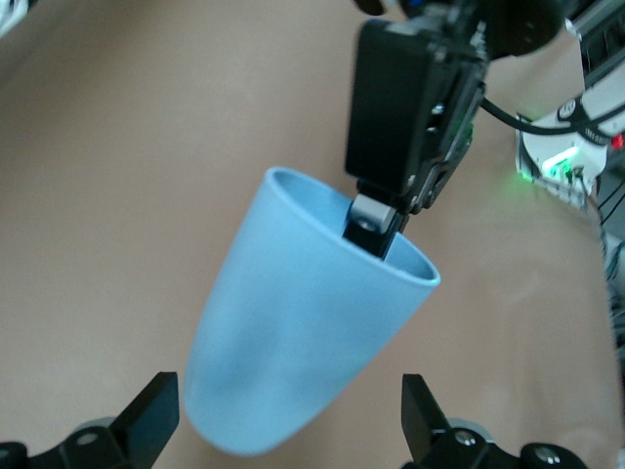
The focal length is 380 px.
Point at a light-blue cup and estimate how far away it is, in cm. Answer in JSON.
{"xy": [305, 307], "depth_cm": 22.0}
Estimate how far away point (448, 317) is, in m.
0.638
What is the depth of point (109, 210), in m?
0.495
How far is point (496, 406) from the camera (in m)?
0.610
